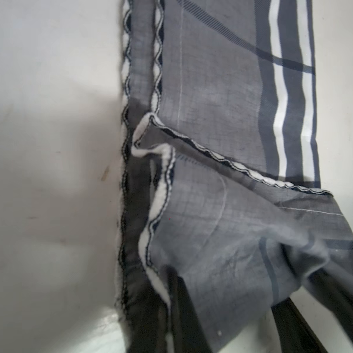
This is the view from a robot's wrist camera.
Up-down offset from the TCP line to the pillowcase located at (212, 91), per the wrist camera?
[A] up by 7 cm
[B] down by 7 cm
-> A
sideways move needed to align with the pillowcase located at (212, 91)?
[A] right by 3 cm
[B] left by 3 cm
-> A
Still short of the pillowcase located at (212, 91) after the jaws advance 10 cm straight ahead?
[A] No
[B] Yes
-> A
